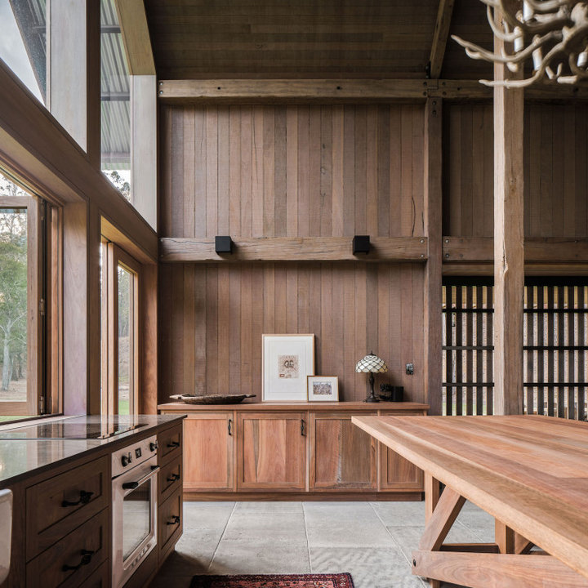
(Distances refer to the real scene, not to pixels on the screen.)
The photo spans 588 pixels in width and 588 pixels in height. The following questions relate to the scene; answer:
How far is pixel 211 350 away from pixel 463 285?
2533 millimetres

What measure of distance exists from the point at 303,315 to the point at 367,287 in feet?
2.09

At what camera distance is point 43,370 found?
8.50 feet

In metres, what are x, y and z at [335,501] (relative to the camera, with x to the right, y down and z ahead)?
(0.34, 1.69, 3.99)

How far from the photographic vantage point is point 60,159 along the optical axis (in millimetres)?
2387

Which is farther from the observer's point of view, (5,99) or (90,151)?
(90,151)

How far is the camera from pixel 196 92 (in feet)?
14.3

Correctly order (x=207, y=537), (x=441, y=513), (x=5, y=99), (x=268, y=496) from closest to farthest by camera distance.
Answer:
(x=5, y=99) < (x=441, y=513) < (x=207, y=537) < (x=268, y=496)

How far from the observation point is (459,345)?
15.9ft

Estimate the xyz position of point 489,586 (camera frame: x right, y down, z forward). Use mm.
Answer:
(809, 1211, 2031)

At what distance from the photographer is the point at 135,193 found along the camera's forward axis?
14.0ft

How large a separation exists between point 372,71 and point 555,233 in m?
2.22

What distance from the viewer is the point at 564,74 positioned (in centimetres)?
479

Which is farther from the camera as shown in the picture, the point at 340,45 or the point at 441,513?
the point at 340,45

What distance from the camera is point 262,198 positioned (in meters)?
4.48

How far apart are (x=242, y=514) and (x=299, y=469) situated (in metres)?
0.59

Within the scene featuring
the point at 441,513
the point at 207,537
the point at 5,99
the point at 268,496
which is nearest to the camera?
the point at 5,99

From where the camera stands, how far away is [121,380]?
3740 mm

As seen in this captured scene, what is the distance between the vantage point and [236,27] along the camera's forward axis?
4266 mm

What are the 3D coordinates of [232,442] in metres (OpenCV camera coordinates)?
(-0.50, 1.20, 3.99)

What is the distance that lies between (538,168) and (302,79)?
229cm

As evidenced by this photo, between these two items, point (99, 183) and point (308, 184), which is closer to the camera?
point (99, 183)

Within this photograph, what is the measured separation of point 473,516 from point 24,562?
3.28m
